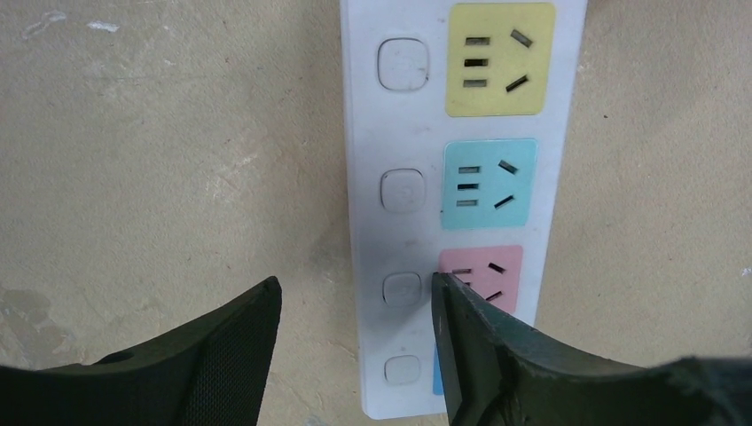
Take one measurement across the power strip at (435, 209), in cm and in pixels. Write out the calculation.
Physical span ≈ 7.7 cm
Edge pixels: (349, 209), (552, 209)
Span in the image = 552 - 349 = 203 px
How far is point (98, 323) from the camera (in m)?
0.178
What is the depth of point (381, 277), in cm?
14.8
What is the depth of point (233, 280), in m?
0.176
